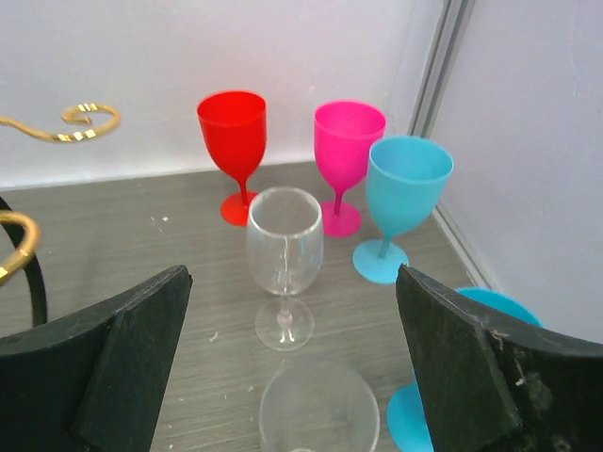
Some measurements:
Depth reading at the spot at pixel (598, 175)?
36.1 centimeters

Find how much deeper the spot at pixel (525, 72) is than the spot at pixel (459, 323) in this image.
34.2 centimeters

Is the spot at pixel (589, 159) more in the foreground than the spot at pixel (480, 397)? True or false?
false

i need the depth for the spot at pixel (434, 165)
39.5 centimeters

